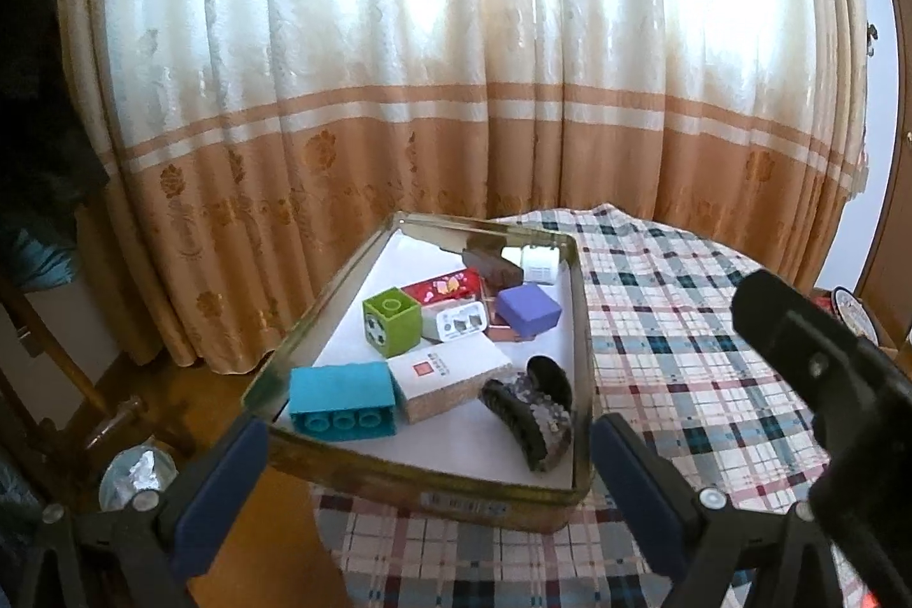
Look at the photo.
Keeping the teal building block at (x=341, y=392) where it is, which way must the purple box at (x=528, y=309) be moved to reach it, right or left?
left

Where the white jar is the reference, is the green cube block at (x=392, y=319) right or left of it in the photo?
left

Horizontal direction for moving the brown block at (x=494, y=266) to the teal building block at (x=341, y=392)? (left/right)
left

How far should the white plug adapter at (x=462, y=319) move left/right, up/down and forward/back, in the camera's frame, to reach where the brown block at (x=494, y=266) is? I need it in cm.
right: 3.7 cm, then up: 4.6 cm, then forward: 7.6 cm

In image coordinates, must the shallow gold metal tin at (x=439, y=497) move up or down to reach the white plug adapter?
up

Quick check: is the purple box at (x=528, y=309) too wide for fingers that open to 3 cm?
yes

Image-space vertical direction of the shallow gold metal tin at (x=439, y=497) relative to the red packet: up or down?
down

